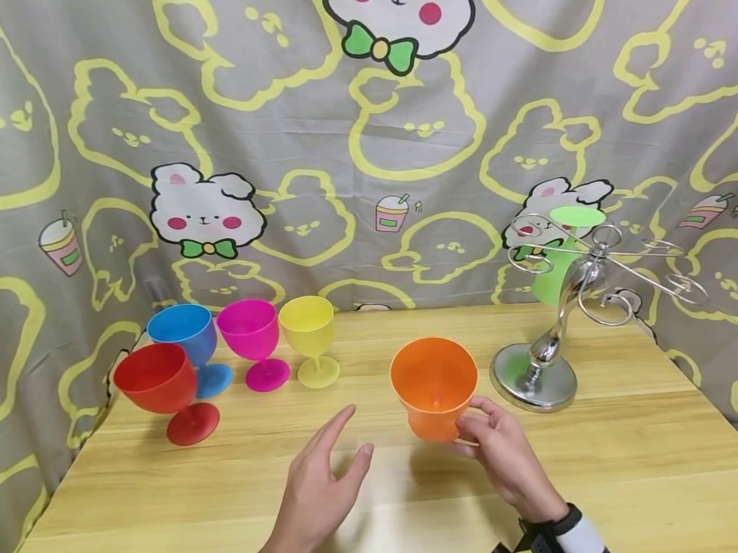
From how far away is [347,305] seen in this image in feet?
2.52

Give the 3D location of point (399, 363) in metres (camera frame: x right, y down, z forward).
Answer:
(0.031, 0.098, 0.365)

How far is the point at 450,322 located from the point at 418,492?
358 millimetres

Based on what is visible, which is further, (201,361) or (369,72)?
(201,361)

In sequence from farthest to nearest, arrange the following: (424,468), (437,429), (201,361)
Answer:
(201,361), (424,468), (437,429)

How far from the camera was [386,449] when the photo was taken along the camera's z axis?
0.53m

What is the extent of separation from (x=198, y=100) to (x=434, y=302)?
1.836ft

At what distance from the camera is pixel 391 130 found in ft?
1.78

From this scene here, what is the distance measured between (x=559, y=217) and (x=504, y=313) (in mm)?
307

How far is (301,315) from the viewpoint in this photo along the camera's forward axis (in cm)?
55.3

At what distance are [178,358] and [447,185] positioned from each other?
1.583 feet

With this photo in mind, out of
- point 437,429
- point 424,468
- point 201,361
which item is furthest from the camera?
point 201,361

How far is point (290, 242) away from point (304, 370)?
0.835 feet

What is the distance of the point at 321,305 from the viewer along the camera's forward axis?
0.56m

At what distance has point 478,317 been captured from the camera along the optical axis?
764 mm

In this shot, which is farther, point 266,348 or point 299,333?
point 266,348

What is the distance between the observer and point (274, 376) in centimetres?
64.8

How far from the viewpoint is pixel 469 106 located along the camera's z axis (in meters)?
0.51

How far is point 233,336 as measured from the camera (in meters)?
0.57

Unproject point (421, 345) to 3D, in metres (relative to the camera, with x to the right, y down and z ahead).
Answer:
(0.054, 0.078, 0.368)

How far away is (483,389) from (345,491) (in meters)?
0.34

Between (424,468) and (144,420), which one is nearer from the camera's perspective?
(424,468)

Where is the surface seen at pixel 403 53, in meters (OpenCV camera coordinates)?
(0.045, -0.323, 0.468)
